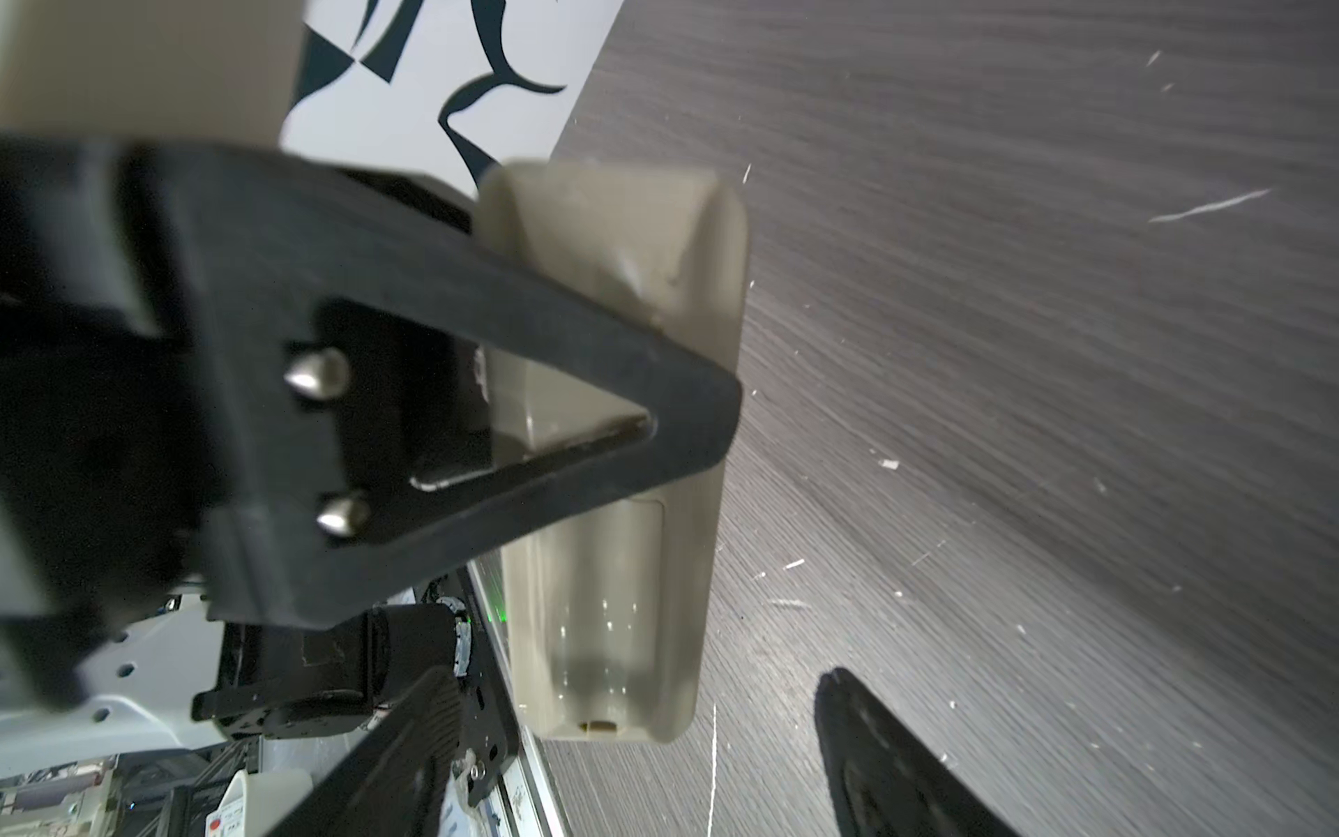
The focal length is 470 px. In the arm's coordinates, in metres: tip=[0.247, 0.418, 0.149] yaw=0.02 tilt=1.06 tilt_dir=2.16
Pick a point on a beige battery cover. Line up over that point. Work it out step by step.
Beige battery cover: pixel (639, 236)
Spot straight below the gripper: (675, 684)
Error right in the image ~ 0.032 m, after correcting for the viewing angle (in raw pixels, the point is left of the landing spot)
Error up in the image ~ 0.067 m
Image right, in the arm's axes = (cos(yaw), sin(yaw)) = (cos(0.02), sin(0.02)) = (1.000, 0.020)
Image up, in the arm's axes = (-sin(yaw), cos(yaw)) = (-0.020, 1.000)
Move = error right * image right + error up * image up = 0.032 * (1.000, 0.020) + 0.067 * (-0.020, 1.000) = (0.031, 0.068) m
Goal = tip + move = (0.247, 0.418) + (0.031, 0.068) = (0.278, 0.486) m
Length of the move = sqrt(0.031**2 + 0.068**2) = 0.075 m
Lined up before moving (within 0.02 m)? 0.075 >= 0.02, so no
